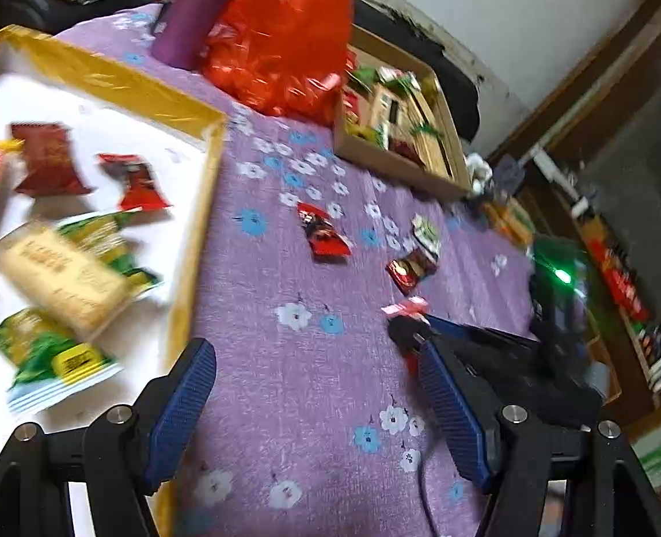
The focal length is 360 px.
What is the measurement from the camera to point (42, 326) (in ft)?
0.359

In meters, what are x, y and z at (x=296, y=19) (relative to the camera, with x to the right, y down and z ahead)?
(-0.035, -0.273, 0.320)

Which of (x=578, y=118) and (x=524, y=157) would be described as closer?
(x=578, y=118)

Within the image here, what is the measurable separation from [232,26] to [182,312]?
36.0cm

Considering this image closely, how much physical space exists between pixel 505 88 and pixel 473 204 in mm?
1513

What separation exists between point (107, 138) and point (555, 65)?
214.1 centimetres

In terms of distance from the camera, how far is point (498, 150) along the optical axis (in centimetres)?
163.6

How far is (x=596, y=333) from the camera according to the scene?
848mm

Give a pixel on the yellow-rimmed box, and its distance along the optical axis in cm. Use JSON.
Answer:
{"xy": [144, 87], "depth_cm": 22.8}

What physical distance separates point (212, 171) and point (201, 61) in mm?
227

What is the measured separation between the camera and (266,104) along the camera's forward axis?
0.364 metres

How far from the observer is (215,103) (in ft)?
1.055

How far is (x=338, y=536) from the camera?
0.536ft

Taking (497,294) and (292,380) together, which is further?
(497,294)

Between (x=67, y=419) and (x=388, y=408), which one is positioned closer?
(x=67, y=419)

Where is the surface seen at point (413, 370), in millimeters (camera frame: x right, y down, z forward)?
(69, 85, 283)

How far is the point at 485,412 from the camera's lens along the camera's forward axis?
3.05 inches

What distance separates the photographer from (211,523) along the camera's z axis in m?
0.134
